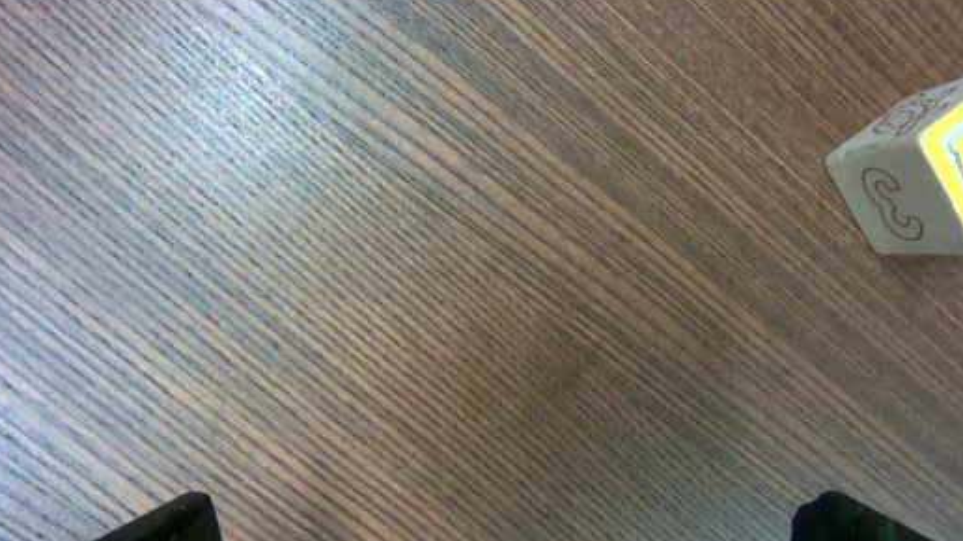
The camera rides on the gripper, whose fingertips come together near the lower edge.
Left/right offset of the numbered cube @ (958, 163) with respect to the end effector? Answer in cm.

9.3 centimetres right

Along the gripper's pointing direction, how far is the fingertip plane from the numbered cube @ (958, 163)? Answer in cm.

5.7 centimetres

